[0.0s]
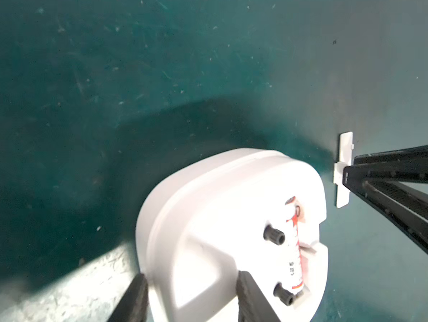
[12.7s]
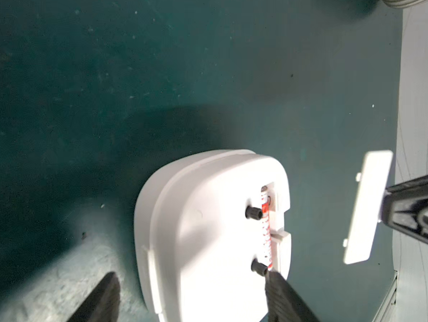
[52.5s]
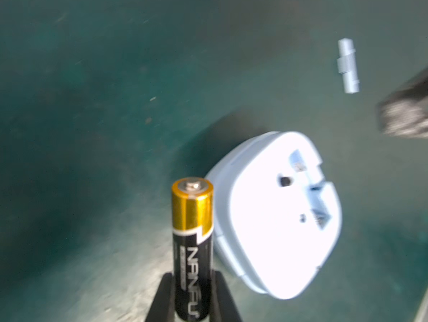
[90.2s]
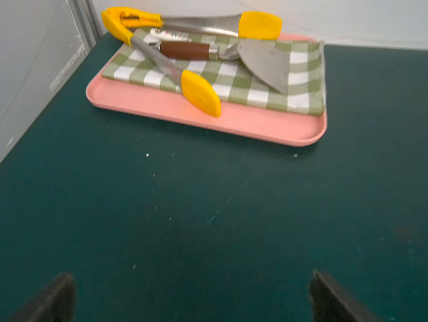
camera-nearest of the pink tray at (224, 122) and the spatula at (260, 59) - The pink tray.
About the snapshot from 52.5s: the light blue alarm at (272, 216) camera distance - 155 millimetres.
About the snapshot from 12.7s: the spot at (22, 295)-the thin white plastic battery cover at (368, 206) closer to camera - The spot at (22, 295).
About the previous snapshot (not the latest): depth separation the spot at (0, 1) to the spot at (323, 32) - 149 millimetres.
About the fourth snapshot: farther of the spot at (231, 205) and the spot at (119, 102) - The spot at (119, 102).
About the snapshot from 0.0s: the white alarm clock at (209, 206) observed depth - 86 millimetres.
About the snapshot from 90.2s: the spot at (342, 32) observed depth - 387 millimetres.
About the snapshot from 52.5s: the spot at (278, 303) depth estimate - 201 millimetres.
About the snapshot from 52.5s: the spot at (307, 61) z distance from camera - 243 millimetres.
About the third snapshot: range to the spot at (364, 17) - 309 millimetres.
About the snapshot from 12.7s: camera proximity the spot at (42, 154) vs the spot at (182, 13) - The spot at (42, 154).
